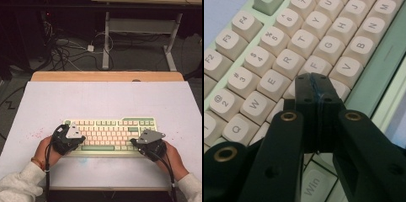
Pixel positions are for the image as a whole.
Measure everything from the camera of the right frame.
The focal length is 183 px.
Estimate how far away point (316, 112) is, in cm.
8.5
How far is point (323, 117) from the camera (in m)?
0.084
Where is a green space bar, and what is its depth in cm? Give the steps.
Location: (392, 54)
Opposite edges: (377, 46), (401, 59)
Size in the image = √((401 - 377)² + (59 - 46)²) = 27 px
True size ≈ 1.7 cm
Depth = focal length × true size / size in the image = 183 × 1.7 / 27 = 11.5 cm
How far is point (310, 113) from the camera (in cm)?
8.4
